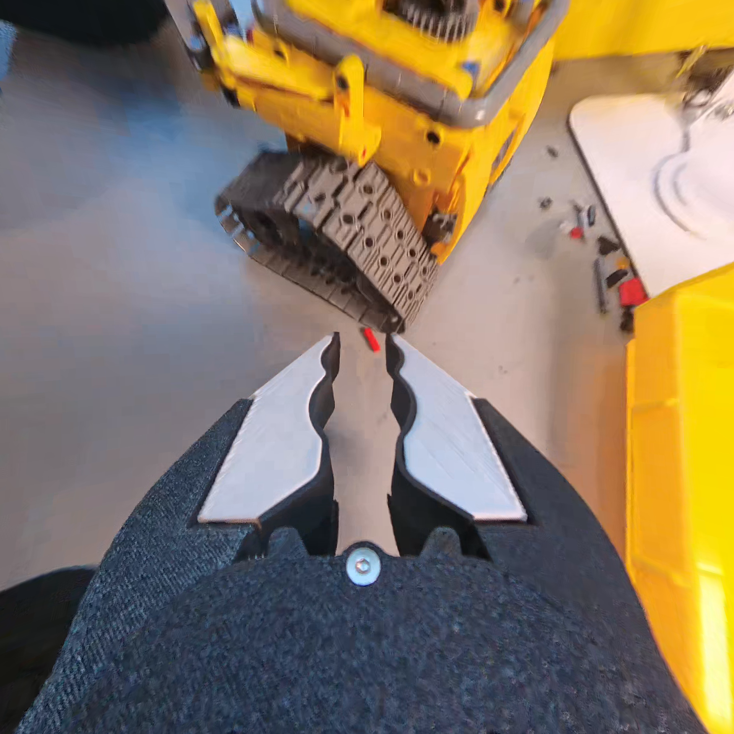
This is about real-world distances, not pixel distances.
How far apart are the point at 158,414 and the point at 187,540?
0.465 feet

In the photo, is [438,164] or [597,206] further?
[597,206]

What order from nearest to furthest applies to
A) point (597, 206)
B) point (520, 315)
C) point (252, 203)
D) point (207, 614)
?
point (207, 614)
point (252, 203)
point (520, 315)
point (597, 206)

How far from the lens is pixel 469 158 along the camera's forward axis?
0.367 feet

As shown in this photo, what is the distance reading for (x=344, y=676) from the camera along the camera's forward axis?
0.040 meters

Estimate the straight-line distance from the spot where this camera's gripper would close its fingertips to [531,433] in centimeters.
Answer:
11.8

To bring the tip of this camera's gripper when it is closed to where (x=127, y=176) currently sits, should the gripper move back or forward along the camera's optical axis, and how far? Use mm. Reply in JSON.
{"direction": "forward", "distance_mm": 62}

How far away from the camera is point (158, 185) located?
0.705ft

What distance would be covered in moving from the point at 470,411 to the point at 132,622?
8.4 centimetres

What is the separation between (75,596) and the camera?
136 millimetres

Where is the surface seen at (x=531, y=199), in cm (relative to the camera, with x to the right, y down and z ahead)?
(12.6, -12.8, 23.5)

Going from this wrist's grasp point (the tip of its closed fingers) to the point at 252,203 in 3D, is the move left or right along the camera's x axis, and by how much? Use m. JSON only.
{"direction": "left", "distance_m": 0.052}

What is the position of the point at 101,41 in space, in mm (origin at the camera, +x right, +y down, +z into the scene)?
(-210, -258, 244)

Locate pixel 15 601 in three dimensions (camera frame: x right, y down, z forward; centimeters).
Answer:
(-15.3, 10.2, 13.4)

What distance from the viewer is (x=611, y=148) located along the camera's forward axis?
25.1cm

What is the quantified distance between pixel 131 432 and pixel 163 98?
9.94 inches

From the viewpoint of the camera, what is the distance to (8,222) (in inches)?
7.83

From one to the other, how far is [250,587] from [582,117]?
37.9cm

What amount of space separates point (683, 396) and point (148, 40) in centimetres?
44.5

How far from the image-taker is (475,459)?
7.5cm

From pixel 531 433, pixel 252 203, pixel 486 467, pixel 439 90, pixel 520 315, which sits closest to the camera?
pixel 486 467

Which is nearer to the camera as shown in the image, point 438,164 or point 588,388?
point 438,164

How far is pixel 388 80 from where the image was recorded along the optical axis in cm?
10.1

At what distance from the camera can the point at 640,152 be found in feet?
0.826

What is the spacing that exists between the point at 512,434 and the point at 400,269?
0.319 feet

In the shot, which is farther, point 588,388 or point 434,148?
point 588,388

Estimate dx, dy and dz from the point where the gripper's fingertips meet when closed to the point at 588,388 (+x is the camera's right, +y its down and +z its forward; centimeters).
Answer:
(14.1, 2.8, 4.4)
